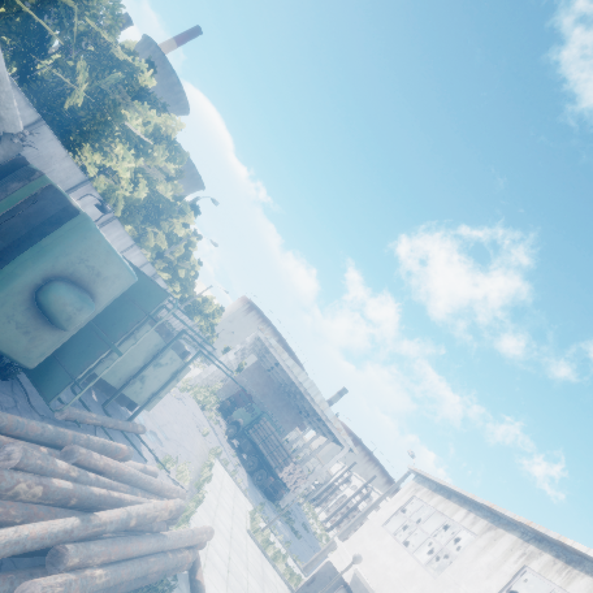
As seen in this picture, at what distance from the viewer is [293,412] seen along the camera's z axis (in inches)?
2235

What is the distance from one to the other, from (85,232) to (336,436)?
3291 cm

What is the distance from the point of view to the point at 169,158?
55.8ft

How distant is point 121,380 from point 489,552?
12.8 m

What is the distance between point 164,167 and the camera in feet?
55.8

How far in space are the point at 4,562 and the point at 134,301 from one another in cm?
543

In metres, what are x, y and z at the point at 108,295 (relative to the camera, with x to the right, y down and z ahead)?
(-3.85, 0.01, 8.57)

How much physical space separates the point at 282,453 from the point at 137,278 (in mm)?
26200

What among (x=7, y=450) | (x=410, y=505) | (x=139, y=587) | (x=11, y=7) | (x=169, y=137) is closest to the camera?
(x=7, y=450)

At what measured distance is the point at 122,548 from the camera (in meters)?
6.24

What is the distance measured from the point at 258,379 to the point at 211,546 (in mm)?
44765

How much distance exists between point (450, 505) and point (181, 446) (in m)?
11.7

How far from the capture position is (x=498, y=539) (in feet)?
43.3

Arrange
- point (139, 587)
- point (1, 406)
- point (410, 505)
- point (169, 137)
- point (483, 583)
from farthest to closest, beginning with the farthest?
point (410, 505) > point (169, 137) > point (483, 583) > point (1, 406) > point (139, 587)

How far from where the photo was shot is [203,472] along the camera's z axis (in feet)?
59.4

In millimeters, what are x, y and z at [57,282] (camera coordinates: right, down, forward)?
(-4287, -222, 7524)

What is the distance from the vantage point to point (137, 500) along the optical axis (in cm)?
753

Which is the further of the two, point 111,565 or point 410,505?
point 410,505

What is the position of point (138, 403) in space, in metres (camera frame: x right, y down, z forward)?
(-5.24, 3.60, 13.71)

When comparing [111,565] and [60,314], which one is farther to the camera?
[60,314]

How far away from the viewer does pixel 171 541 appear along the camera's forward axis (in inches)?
307

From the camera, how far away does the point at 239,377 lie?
2241 inches
